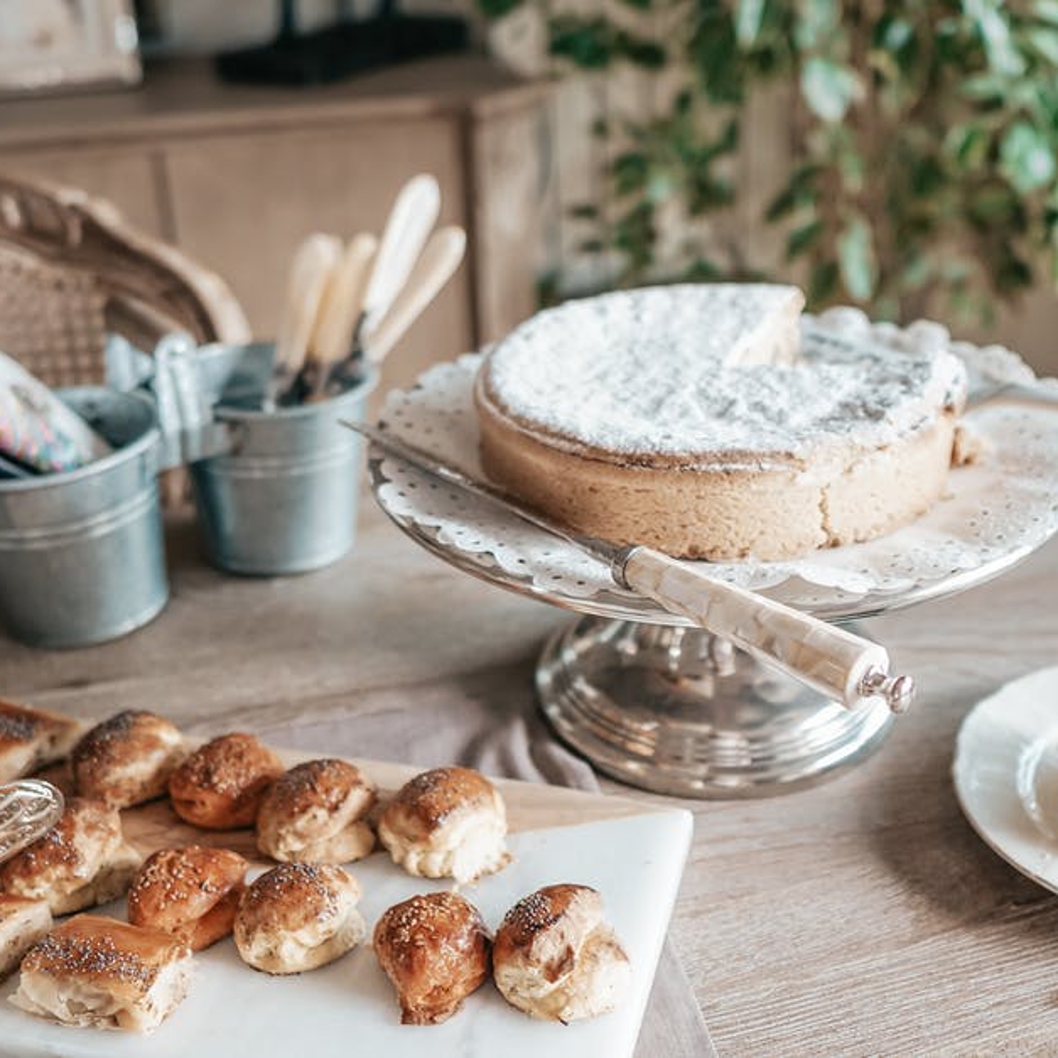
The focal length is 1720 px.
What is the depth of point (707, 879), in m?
0.732
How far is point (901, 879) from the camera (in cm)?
73.2
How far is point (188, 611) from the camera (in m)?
0.922
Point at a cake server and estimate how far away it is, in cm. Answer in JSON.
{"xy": [706, 601], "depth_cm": 67.9}
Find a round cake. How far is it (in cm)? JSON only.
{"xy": [716, 422], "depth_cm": 79.5}
